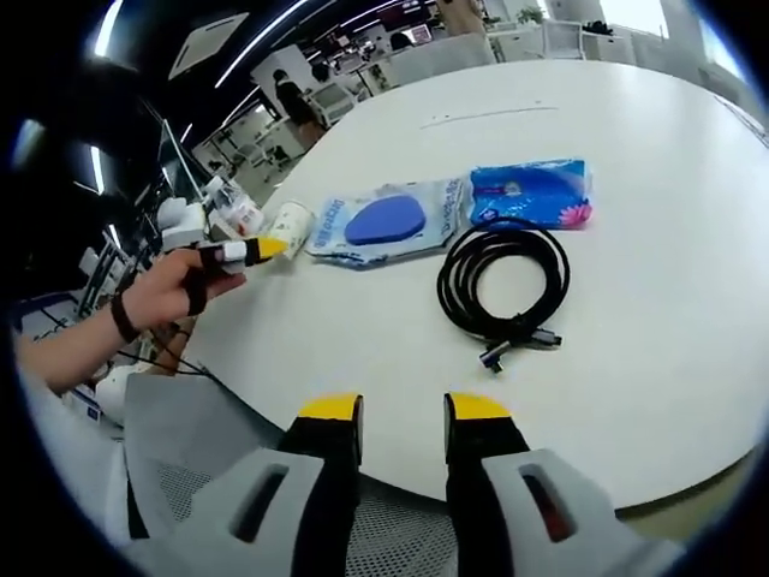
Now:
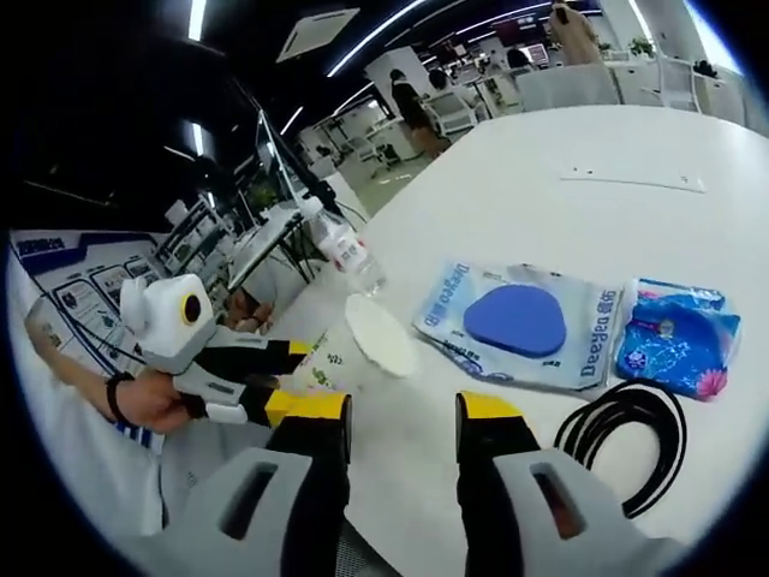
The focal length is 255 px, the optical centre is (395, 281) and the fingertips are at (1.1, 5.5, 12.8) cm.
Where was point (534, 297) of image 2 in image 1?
[395, 202]
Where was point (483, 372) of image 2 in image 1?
[364, 261]
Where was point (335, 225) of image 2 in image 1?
[235, 196]
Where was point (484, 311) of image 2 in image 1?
[359, 224]
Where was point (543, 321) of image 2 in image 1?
[404, 213]
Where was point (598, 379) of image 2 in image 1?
[453, 229]
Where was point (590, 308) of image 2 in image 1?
[442, 194]
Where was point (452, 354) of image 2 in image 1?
[339, 260]
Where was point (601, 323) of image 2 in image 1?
[449, 198]
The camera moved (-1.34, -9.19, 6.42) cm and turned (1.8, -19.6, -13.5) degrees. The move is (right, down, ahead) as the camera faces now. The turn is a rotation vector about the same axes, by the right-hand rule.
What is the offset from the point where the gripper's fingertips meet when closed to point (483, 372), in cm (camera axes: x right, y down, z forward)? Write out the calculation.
Match in image 1: (364, 261)
Lens distortion: too large to triangulate
Depth: about 21.2 cm
Right of the camera: about 8.1 cm
Down from the camera: about 8.2 cm
From the fingertips = (right, down, depth) - fingertips = (8.1, 8.2, 21.2) - (1.1, 5.5, 12.8) = (7.0, 2.7, 8.4) cm
Is that point where the fingertips would close? no
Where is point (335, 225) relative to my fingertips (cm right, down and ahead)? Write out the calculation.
Match in image 1: (235, 196)
Lens distortion: too large to triangulate
Depth: about 33.7 cm
Right of the camera: about -8.2 cm
Down from the camera: about -7.8 cm
From the fingertips = (right, down, depth) - fingertips = (-8.2, -7.8, 33.7) - (1.1, 5.5, 12.8) = (-9.3, -13.3, 20.9) cm
Is that point where the fingertips would close? no
